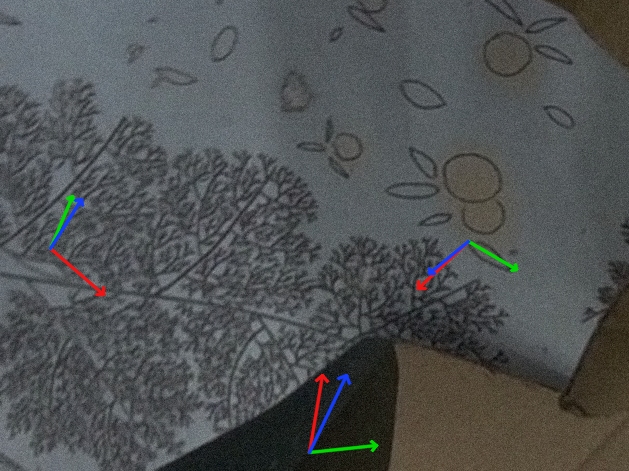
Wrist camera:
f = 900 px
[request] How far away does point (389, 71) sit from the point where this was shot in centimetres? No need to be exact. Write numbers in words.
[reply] seventeen centimetres
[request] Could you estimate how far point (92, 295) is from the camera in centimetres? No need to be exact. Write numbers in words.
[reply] twenty-one centimetres
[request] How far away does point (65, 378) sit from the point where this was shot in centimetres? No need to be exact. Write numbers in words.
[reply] twenty-two centimetres
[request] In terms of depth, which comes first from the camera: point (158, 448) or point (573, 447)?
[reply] point (573, 447)
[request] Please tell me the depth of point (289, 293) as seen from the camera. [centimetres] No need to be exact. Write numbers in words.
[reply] nineteen centimetres
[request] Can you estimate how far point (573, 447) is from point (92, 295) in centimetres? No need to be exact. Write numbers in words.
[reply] eleven centimetres
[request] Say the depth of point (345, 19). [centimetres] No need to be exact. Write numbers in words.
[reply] seventeen centimetres
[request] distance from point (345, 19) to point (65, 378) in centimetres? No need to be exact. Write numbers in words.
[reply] ten centimetres
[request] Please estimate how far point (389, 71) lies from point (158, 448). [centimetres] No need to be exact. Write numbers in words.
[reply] ten centimetres
